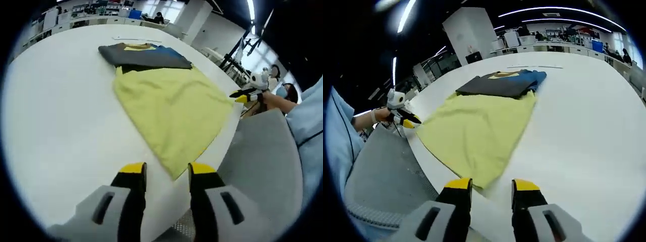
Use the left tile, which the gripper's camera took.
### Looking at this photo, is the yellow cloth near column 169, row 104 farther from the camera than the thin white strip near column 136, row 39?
No.

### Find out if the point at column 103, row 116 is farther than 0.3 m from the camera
No.

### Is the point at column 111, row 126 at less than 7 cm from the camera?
No.

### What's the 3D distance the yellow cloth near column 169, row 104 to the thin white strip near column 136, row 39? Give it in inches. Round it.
Just about 17 in.

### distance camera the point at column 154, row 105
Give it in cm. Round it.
19 cm or so.

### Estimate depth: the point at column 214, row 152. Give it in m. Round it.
Roughly 0.19 m from the viewpoint.

